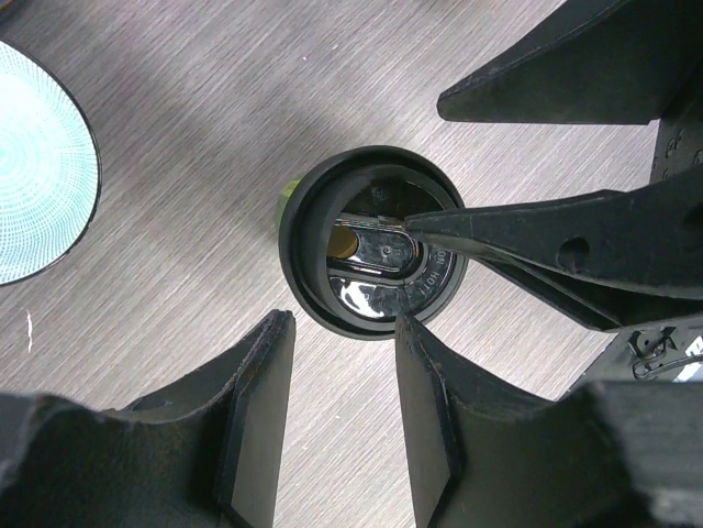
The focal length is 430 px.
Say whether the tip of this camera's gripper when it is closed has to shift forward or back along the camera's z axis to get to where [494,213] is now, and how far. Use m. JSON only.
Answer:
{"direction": "back", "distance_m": 0.023}

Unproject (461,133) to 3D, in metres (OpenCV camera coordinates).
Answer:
(0.081, -0.098, 0.319)

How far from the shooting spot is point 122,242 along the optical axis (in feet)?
0.856

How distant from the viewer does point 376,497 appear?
0.371 meters

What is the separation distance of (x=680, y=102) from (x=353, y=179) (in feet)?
0.359

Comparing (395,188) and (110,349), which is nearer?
(395,188)

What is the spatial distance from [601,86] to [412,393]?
11.6 cm

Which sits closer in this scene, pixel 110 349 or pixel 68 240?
pixel 68 240

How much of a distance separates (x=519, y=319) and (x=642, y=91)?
0.267 metres

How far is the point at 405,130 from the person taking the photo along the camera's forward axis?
304 millimetres

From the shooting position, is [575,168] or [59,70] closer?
[59,70]

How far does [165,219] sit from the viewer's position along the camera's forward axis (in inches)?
10.47

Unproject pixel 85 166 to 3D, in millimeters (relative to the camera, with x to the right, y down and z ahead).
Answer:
(-130, -48, 208)

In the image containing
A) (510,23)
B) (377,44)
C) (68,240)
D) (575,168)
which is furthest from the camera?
(575,168)

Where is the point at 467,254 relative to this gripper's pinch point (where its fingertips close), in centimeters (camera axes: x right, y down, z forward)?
(4.6, -2.3, 1.1)

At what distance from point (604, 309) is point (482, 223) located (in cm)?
4.6

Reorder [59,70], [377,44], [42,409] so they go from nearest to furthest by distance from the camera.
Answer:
1. [42,409]
2. [59,70]
3. [377,44]

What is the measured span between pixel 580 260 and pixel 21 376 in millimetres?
308

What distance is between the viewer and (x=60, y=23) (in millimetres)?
227

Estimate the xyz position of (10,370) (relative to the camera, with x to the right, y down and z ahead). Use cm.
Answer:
(-20.6, 6.2, 25.7)

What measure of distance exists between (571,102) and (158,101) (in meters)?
0.218

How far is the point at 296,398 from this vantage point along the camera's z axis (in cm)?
32.4

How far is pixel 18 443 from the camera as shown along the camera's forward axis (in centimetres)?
3.2

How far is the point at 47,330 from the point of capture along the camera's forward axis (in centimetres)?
25.8

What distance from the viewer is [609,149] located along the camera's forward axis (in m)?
0.369

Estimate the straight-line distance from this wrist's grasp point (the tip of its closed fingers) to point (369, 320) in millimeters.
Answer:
41

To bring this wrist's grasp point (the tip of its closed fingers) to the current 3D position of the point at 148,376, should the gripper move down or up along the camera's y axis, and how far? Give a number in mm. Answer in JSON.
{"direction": "down", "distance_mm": 55}
